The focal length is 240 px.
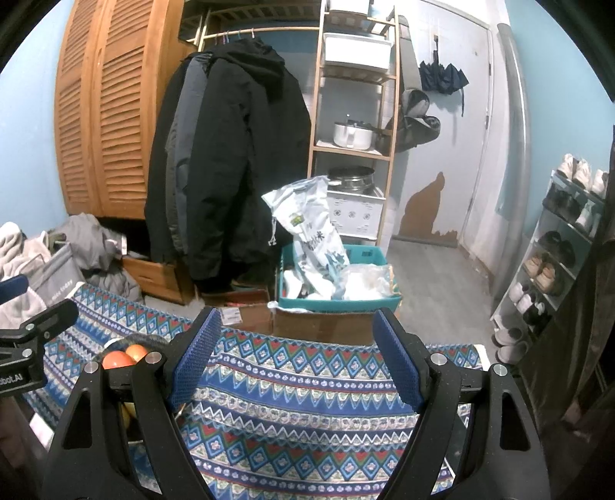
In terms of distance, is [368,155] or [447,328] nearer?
[368,155]

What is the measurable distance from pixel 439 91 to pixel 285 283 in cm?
153.6

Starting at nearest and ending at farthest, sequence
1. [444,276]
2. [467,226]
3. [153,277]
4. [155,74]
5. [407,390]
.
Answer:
[407,390], [155,74], [153,277], [444,276], [467,226]

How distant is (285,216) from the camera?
61.3cm

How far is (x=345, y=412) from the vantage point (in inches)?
13.49

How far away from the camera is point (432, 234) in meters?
1.681

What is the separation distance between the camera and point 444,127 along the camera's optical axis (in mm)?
1260

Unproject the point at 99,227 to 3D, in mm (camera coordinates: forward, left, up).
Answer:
(736, 830, 89)

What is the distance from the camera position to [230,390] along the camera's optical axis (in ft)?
1.135

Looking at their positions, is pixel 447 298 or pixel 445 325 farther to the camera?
pixel 447 298

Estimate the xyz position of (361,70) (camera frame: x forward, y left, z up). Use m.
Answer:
(0.649, -0.228, 0.633)

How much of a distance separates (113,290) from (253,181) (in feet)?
2.543

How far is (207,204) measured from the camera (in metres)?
0.593

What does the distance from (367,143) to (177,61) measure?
0.757 metres

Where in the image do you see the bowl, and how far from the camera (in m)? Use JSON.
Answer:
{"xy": [127, 342], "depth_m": 0.370}

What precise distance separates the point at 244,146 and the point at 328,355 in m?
0.560

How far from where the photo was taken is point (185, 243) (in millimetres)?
683

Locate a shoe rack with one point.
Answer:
[557, 246]

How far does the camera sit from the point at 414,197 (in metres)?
1.560
